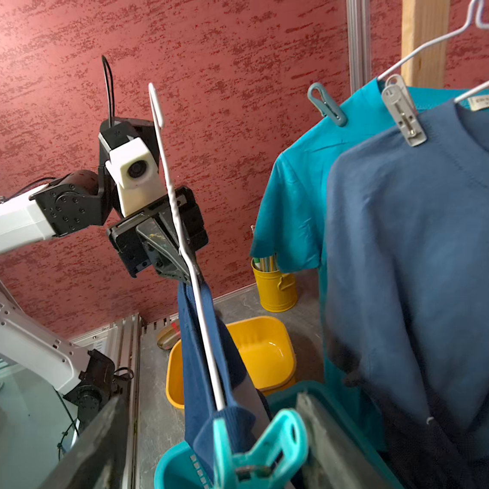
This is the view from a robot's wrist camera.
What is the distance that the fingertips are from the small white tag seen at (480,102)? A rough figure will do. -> 0.39 m
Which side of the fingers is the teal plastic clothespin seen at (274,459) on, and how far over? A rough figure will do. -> 0.02 m right
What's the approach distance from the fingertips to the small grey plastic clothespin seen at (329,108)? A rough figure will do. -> 0.31 m
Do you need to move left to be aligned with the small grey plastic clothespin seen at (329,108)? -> no
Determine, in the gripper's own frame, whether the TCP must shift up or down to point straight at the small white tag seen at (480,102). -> up
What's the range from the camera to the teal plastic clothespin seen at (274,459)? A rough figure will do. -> 0.08 m
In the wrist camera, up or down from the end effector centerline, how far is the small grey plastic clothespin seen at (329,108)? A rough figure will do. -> 0.08 m up
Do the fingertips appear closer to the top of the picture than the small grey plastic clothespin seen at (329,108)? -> no
